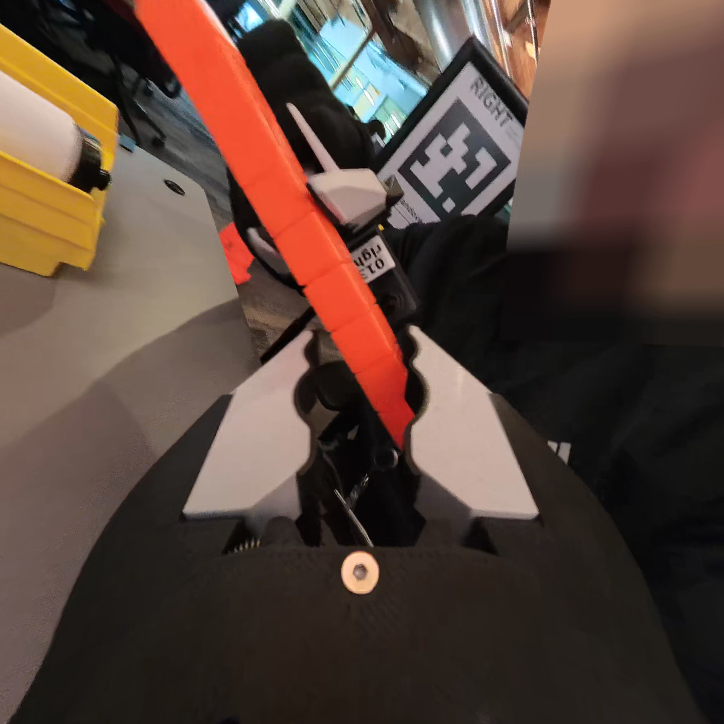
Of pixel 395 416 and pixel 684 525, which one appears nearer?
pixel 395 416

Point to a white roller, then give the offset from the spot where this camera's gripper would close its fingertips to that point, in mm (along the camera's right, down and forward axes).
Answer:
[35,133], offset (-252, -161, 82)

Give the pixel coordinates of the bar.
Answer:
(274,188)

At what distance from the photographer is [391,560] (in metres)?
0.051

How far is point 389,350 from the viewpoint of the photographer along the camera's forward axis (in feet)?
0.402

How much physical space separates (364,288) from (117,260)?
0.367 metres

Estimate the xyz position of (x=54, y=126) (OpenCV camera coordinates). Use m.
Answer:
(-0.245, -0.188, 0.242)

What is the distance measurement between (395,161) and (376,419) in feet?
1.695

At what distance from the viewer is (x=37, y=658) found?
0.505ft

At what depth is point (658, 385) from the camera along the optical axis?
270 mm

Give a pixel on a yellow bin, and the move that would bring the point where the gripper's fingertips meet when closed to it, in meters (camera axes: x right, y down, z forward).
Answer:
(47,211), offset (-0.239, -0.099, 0.079)

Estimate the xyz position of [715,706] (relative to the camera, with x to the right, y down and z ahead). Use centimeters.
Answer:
(23.5, 22.9, 20.2)

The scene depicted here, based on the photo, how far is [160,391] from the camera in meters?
0.286

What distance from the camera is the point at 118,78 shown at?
1774 millimetres

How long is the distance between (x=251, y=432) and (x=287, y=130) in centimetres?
15.1

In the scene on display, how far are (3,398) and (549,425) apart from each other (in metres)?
0.438

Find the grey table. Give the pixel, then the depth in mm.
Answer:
[117,313], 304 mm

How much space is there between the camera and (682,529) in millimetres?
230

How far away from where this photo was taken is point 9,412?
20.2 centimetres

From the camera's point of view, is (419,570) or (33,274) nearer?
(419,570)

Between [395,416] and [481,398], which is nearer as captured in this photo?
[481,398]
